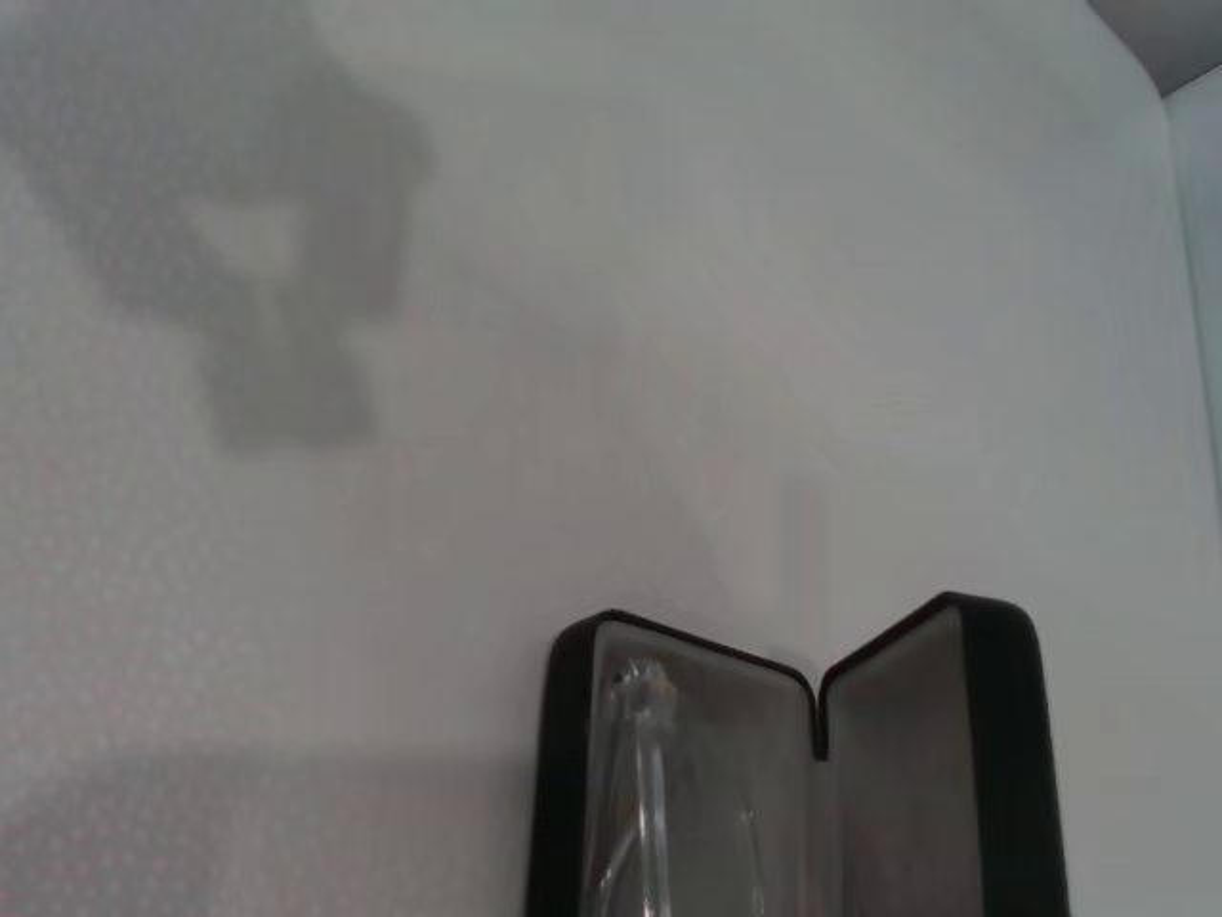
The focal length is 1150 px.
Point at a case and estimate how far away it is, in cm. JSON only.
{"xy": [707, 791], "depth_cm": 24.1}
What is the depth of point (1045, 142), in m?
0.477
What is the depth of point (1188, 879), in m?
0.367
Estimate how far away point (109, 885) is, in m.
0.177
